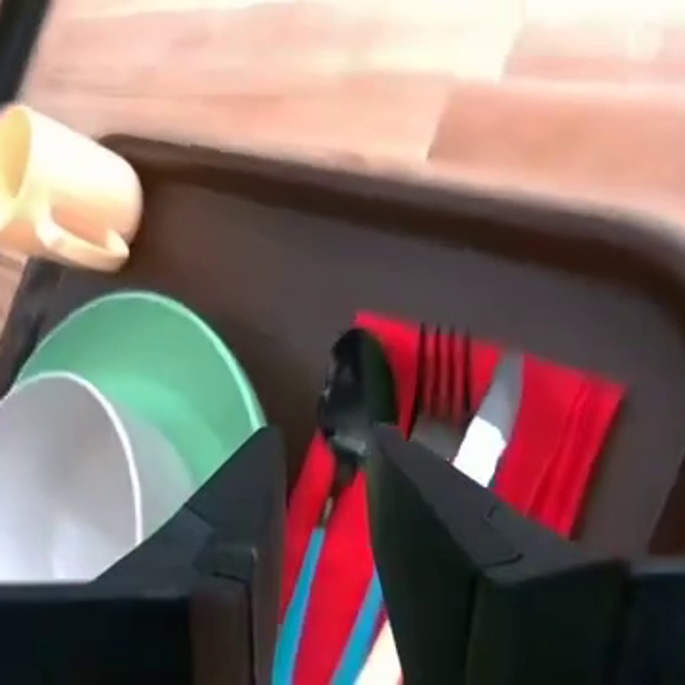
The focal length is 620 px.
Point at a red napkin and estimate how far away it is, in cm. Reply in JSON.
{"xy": [569, 400], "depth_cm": 22.4}
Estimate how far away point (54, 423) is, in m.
0.36
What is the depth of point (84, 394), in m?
0.32
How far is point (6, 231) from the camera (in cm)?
36.2
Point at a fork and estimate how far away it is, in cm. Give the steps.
Pixel: (444, 349)
Edge pixels: (415, 391), (470, 396)
Size in pixels = √((470 - 415)² + (396 - 391)²) = 55 px
Real size ≈ 2.3 cm
Distance = focal length · real size / size in pixels = 620 · 2.3 / 55 = 25.9 cm
